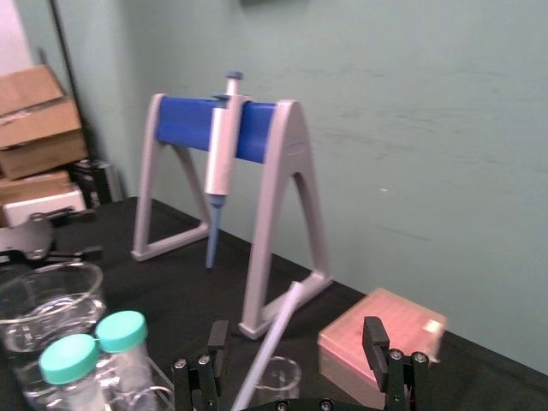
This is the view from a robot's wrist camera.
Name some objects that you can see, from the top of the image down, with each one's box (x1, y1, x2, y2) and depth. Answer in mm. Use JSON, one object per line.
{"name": "brown cardboard box", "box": [0, 65, 87, 180], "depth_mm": 1508}
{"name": "white and blue micropipette", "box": [205, 72, 249, 270], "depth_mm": 385}
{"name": "blue and gray pipette stand", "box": [132, 94, 332, 339], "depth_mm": 360}
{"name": "brown cardboard box", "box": [0, 170, 73, 205], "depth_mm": 1561}
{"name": "white box", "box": [3, 185, 86, 227], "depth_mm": 1472}
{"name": "pink pipette tip box", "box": [319, 289, 446, 408], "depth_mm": 346}
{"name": "clear vial with teal cap", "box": [95, 311, 153, 396], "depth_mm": 247}
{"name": "clear vial with teal cap", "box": [39, 334, 106, 411], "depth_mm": 223}
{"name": "small glass beaker", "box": [253, 356, 301, 405], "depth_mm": 320}

